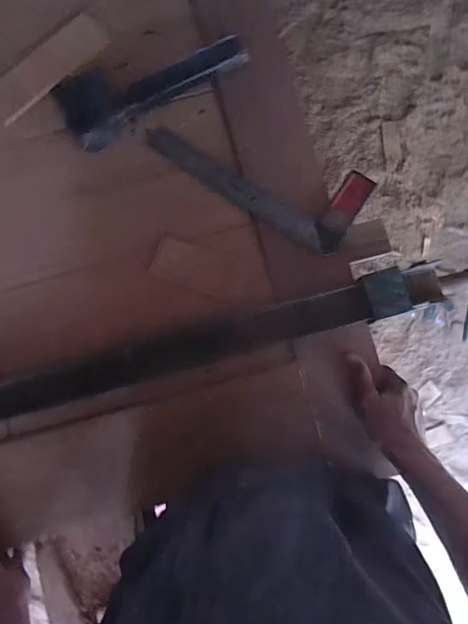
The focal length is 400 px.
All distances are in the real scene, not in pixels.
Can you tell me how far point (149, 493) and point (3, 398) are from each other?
22.7cm

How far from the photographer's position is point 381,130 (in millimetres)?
1311

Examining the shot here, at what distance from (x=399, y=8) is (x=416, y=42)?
0.12 meters

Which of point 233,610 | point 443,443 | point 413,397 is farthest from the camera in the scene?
point 443,443

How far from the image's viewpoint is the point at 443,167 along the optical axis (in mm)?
1302

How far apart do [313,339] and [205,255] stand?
0.18 meters

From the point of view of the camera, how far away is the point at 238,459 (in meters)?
0.51

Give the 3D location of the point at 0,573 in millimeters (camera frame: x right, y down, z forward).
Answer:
(-259, 291, 439)

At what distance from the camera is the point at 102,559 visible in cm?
54.9

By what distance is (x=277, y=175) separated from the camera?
53.5 cm

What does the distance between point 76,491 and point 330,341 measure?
38.0 cm

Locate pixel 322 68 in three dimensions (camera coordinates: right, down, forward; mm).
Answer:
(293, -808, 1309)

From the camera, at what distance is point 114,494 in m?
0.51

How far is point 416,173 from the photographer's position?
130.3 centimetres

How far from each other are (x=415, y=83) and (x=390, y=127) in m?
0.19

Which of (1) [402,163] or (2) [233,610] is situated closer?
(2) [233,610]

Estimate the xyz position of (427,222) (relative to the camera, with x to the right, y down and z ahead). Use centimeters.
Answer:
(63.5, -29.2, 129.5)

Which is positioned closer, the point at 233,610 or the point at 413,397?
the point at 233,610

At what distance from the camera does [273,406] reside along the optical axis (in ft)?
1.70

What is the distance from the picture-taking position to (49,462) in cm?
50.8

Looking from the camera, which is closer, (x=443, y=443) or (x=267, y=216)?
(x=267, y=216)

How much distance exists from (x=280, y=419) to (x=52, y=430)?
299 millimetres

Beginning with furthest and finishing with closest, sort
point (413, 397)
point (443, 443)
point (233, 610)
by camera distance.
point (443, 443) > point (413, 397) > point (233, 610)
